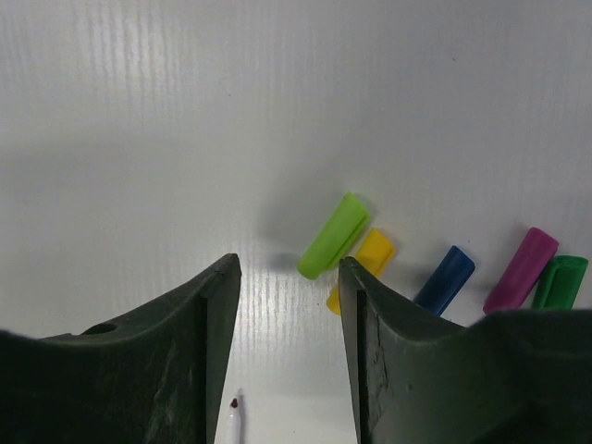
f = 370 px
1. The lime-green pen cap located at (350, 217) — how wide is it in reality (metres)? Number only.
0.015
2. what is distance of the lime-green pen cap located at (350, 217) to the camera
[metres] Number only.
0.154
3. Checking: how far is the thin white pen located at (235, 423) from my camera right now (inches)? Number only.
7.4
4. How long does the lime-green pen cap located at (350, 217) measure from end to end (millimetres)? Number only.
41
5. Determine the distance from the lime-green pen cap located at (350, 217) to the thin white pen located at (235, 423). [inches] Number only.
5.0
